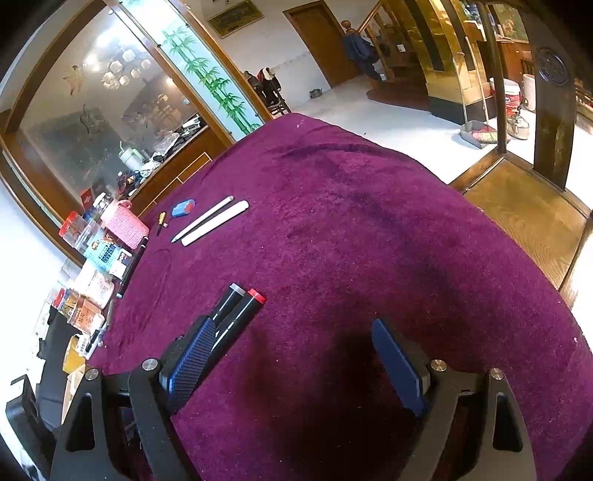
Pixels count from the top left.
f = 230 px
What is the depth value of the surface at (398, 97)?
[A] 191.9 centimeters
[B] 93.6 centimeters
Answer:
[A] 191.9 centimeters
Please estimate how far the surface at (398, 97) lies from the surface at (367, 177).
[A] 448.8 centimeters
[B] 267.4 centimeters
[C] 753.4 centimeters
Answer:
[B] 267.4 centimeters
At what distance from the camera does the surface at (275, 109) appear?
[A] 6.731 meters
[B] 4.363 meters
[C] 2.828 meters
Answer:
[C] 2.828 meters
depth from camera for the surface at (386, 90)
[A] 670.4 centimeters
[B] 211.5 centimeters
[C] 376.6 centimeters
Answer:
[B] 211.5 centimeters
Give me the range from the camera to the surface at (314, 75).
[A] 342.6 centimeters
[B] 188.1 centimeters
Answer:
[A] 342.6 centimeters
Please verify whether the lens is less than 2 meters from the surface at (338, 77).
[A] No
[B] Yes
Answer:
[A] No
